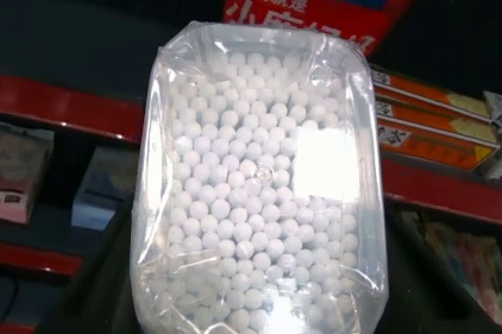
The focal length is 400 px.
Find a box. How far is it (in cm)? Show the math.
Pixel: (450, 140)
Edge pixels: (428, 159), (440, 113)
Size in pixels = sqrt((440 - 428)^2 + (159 - 113)^2) = 48 px
Actual size: about 5.0 cm
Distance = focal length * actual size / size in pixels = 400 * 5.0 / 48 = 41.7 cm
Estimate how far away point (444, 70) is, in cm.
47.2
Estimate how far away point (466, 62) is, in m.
0.467
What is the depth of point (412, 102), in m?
0.421
